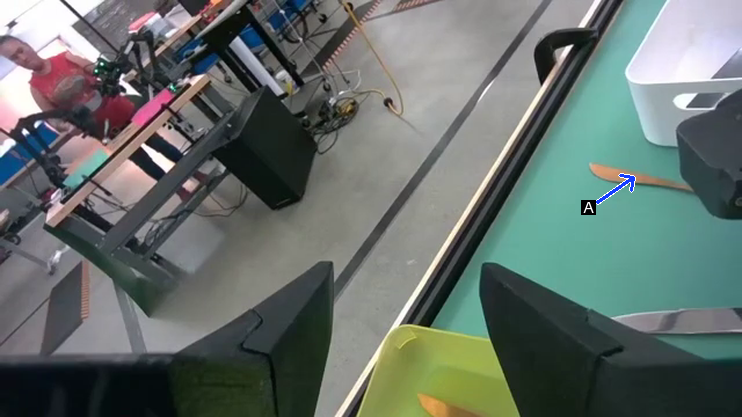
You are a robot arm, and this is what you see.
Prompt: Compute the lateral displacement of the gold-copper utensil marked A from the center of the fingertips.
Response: Right by 9.1 inches.

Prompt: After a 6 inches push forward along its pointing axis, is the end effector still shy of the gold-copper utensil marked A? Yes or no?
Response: Yes.

